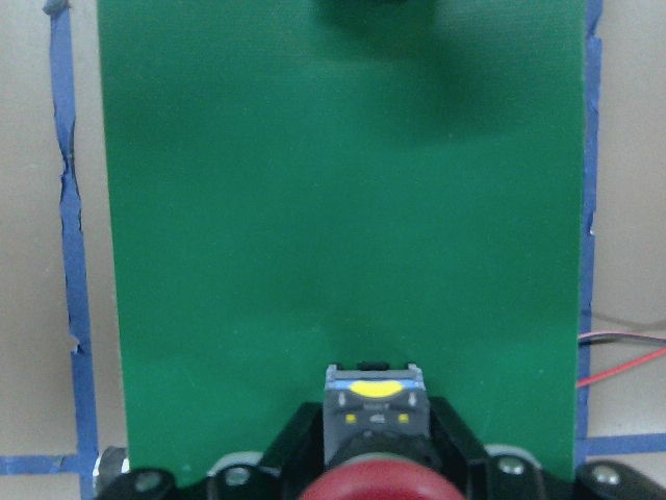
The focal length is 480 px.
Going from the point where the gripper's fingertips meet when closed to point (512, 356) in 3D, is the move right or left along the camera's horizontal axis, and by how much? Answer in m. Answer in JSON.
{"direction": "right", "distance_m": 0.045}

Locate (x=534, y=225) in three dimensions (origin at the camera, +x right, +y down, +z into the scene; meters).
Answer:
(0.063, -0.008, 0.152)

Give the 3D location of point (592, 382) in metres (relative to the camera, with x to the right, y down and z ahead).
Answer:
(0.125, 0.063, 0.233)

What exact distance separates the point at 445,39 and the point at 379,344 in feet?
0.320

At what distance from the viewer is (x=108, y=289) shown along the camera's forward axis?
0.226 metres

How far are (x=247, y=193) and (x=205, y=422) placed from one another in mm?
76

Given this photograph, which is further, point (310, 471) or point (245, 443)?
point (245, 443)

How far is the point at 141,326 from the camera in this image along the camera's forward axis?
0.504 ft

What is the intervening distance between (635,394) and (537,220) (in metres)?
0.141

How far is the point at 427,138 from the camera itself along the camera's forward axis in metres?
0.151

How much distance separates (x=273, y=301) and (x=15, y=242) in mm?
147

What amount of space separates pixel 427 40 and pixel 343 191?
0.052m

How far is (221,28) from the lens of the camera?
146 mm

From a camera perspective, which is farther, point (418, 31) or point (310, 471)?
point (418, 31)

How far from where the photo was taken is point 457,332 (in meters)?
0.156

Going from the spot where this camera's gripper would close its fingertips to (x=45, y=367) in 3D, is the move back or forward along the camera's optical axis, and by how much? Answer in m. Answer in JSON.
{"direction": "forward", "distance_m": 0.070}

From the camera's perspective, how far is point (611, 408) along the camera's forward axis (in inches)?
9.23

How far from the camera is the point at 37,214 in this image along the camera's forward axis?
222 millimetres

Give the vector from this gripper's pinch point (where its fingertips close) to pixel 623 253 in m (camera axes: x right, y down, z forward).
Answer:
(0.124, -0.057, 0.066)

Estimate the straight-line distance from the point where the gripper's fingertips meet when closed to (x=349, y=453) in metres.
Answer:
0.044

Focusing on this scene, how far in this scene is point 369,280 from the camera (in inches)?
6.11

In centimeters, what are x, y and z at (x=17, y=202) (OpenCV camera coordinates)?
(-14.6, -2.3, 22.2)

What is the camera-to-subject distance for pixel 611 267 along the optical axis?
22.7 cm

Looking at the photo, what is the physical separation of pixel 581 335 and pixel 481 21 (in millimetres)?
156
